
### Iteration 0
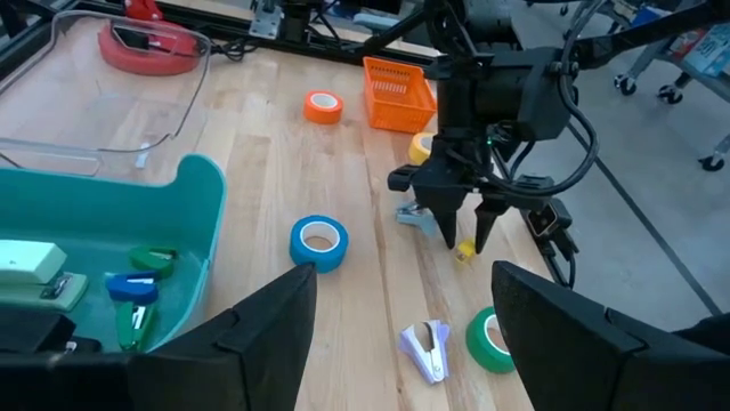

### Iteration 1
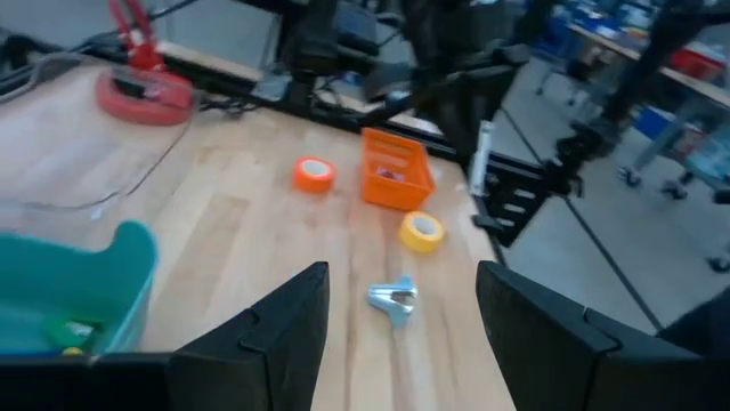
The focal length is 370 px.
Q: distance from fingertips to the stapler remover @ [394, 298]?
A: 12.4 inches.
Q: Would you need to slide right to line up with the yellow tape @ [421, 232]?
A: Yep.
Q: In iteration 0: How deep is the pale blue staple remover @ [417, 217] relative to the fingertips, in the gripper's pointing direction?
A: 13.1 inches.
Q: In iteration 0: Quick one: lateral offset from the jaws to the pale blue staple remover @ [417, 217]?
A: Right: 1.9 inches.
